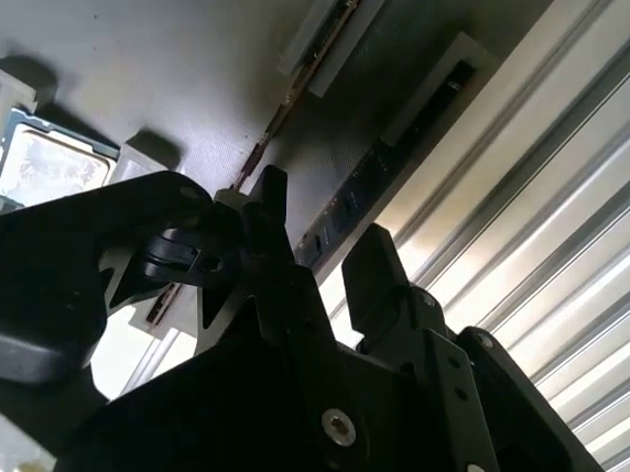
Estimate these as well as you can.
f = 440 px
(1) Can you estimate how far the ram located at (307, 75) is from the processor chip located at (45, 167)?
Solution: 9.5 cm
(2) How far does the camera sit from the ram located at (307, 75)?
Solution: 13.5 cm
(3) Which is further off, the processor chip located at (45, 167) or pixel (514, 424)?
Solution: The processor chip located at (45, 167)
